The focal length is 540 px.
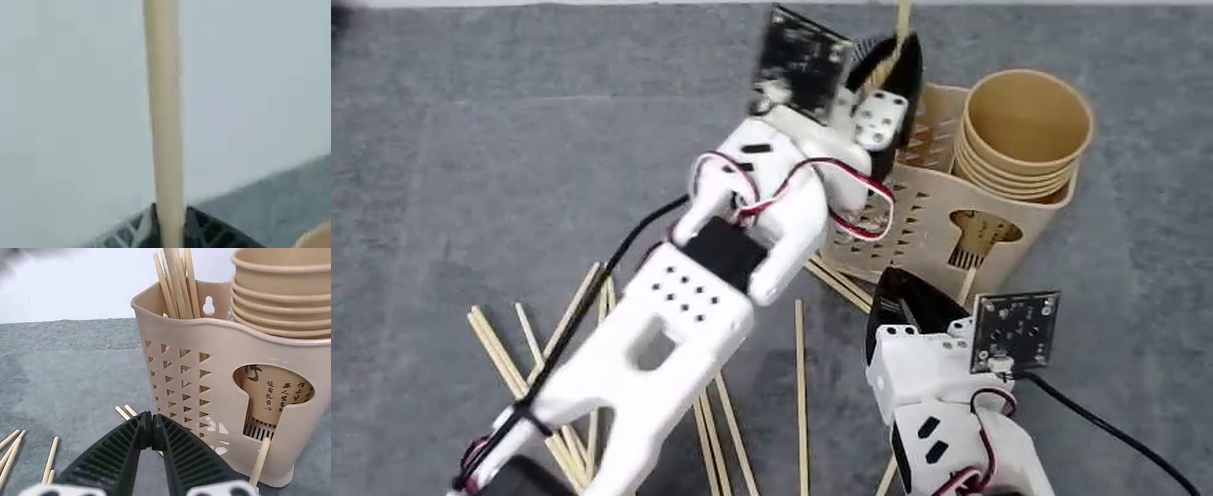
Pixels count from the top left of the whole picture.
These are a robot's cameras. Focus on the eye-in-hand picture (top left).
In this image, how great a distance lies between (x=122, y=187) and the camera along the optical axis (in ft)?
1.624

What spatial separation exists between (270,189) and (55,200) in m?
0.234

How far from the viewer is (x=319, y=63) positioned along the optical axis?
593mm

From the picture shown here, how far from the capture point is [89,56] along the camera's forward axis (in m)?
0.423

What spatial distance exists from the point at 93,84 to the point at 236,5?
15.6cm

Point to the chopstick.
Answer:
(163,87)

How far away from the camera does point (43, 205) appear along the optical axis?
1.489 feet

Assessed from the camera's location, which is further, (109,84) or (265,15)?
(265,15)

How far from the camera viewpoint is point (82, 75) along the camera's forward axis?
0.426m

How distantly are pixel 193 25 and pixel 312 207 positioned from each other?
0.223 m

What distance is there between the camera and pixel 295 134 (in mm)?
615

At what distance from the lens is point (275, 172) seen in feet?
2.009

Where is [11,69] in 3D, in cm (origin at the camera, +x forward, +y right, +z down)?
(39.2, -10.7, -3.8)

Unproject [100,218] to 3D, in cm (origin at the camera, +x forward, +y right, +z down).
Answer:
(49.5, -5.8, 8.5)

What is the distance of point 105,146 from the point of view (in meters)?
0.465

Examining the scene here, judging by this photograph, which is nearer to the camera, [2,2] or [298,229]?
[2,2]

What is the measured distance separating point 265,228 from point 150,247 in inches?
16.33
